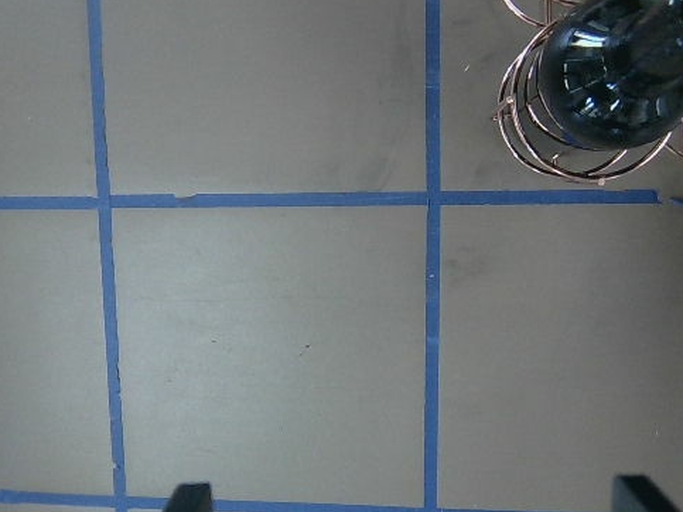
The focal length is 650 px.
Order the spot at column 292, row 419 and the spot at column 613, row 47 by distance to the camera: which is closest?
spot at column 613, row 47
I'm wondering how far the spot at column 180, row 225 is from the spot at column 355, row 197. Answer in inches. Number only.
5.2
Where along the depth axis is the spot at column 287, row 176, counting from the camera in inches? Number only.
18.6
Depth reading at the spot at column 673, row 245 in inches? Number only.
17.5
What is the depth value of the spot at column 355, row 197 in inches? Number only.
18.4
